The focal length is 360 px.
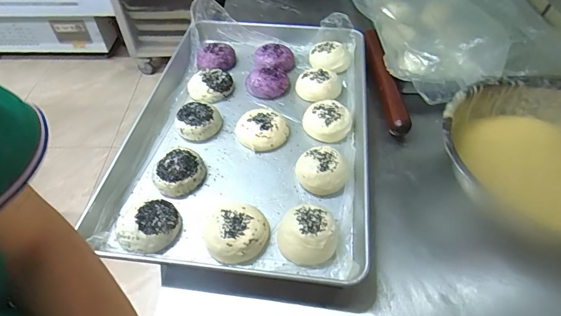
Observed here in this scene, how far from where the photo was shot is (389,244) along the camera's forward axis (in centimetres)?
53.7

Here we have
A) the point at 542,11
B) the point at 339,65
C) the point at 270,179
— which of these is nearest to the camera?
the point at 270,179

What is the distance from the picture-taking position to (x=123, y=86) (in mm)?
2163

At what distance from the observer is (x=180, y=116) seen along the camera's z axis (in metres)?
0.658

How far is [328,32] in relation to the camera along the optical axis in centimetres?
82.4

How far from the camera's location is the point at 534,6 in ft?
2.879

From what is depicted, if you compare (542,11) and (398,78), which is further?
(542,11)

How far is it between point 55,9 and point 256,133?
192.0 centimetres

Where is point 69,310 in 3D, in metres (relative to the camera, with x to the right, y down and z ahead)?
(-0.185, 0.134, 0.320)

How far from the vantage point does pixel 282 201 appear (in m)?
0.573

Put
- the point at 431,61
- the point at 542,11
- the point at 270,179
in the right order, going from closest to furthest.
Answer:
the point at 270,179, the point at 431,61, the point at 542,11

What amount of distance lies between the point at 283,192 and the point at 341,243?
0.420 feet

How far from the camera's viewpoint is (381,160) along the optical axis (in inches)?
24.96

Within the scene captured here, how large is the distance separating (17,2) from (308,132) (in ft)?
6.811

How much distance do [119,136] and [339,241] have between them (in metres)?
1.715

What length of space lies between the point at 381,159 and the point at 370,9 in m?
0.404

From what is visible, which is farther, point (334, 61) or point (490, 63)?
point (334, 61)

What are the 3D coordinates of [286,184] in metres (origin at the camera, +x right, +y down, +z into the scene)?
(0.010, 0.044, 0.599)

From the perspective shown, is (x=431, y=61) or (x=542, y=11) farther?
(x=542, y=11)

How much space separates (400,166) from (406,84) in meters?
0.183

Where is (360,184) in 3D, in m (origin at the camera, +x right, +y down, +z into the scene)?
(0.129, 0.043, 0.585)

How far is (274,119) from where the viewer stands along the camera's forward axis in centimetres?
65.1

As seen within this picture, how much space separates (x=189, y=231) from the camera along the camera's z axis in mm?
544
